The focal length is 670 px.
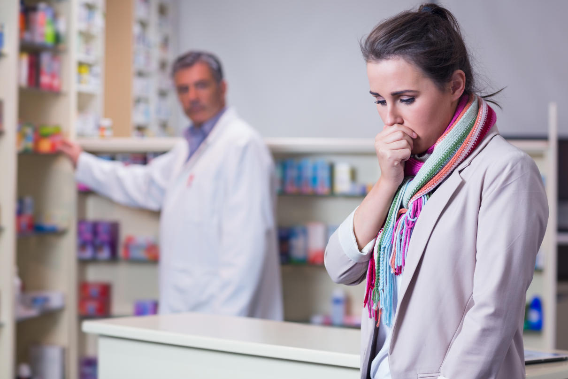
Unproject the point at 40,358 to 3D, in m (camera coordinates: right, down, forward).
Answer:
(-1.43, 1.00, 3.94)

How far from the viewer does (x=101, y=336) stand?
6.86ft

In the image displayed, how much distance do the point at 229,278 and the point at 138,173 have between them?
0.99 meters

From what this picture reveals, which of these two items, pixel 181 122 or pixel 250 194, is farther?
pixel 181 122

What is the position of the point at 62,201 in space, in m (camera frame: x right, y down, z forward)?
(-1.32, 0.07, 3.99)

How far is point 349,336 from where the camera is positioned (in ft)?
6.23

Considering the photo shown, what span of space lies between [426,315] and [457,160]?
30 cm

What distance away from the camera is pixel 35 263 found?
13.1 ft

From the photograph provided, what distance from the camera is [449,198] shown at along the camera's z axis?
125cm

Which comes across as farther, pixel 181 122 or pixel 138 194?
pixel 181 122

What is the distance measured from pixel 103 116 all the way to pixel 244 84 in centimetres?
173

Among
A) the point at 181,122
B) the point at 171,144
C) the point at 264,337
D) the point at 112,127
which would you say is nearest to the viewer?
the point at 264,337

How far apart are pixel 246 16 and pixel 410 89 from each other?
20.0ft

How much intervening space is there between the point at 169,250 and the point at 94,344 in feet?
3.69

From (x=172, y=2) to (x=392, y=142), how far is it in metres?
6.23

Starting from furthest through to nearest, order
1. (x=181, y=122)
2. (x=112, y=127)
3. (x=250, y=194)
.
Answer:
1. (x=181, y=122)
2. (x=112, y=127)
3. (x=250, y=194)

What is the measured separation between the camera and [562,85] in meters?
6.13

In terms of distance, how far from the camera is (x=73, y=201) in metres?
3.97

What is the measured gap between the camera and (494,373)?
46.3 inches

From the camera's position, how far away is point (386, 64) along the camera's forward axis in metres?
1.31

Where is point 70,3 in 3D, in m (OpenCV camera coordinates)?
(-1.23, -1.07, 3.85)

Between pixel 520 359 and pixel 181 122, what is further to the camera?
pixel 181 122

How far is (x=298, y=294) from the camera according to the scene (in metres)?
3.88
